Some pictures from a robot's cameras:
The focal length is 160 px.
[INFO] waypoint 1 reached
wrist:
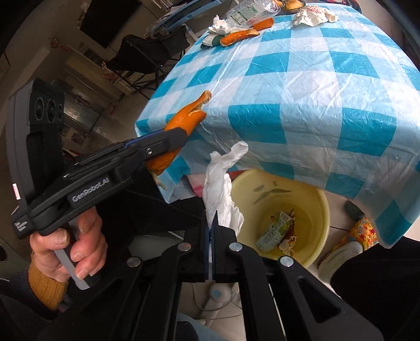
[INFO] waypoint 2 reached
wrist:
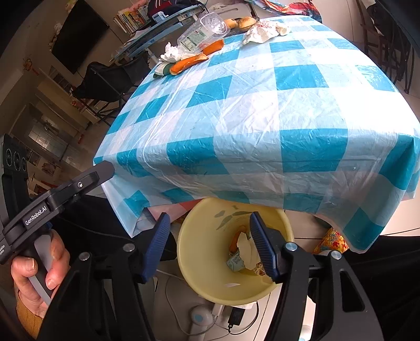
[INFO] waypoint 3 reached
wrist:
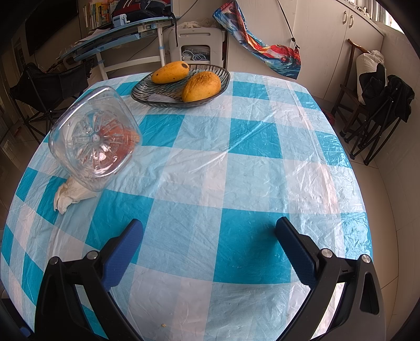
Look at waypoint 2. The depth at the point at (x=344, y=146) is nine centimetres.
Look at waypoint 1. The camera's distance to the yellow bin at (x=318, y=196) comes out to twenty-two centimetres.
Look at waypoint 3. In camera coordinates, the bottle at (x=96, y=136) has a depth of eight centimetres.
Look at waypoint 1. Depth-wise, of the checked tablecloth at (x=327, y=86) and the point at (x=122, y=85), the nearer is the checked tablecloth at (x=327, y=86).
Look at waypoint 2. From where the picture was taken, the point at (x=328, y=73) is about eleven centimetres away.
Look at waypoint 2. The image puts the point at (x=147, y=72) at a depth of ninety-six centimetres.
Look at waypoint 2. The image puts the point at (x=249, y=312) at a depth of thirty-four centimetres.
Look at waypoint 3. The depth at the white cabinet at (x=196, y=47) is eighty-one centimetres.
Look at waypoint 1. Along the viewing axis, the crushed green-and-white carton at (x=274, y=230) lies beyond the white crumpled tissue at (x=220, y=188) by twenty-eight centimetres.
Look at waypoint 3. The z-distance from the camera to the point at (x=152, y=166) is fourteen centimetres.
